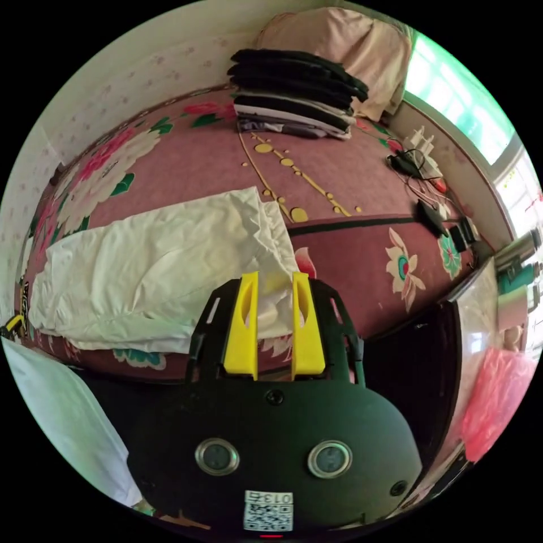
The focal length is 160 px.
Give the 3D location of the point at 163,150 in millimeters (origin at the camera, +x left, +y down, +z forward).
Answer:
(461, -527, 452)

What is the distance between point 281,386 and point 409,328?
458mm

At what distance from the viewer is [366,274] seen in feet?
1.080

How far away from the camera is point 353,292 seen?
12.46 inches

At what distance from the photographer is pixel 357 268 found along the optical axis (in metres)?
0.330

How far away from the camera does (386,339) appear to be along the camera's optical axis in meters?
0.304

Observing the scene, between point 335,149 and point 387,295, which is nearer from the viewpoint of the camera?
point 387,295

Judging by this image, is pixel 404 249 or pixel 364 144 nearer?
pixel 404 249

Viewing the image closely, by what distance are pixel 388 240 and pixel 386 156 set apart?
1.692 ft

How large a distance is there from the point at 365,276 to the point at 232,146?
59.1cm

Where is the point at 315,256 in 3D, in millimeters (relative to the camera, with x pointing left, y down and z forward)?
(-91, -41, 330)

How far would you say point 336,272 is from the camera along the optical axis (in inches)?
12.76

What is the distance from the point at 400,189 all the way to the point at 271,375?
72.4 cm

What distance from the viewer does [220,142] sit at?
1.503ft

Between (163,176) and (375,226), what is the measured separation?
2.196ft

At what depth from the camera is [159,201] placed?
0.356 meters

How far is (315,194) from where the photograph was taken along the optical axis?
38.0 cm

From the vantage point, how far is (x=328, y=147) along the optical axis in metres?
0.468

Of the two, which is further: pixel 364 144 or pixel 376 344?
pixel 364 144

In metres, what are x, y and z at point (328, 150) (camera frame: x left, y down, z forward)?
(-0.207, -0.464, 0.461)

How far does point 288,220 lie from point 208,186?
0.240 metres
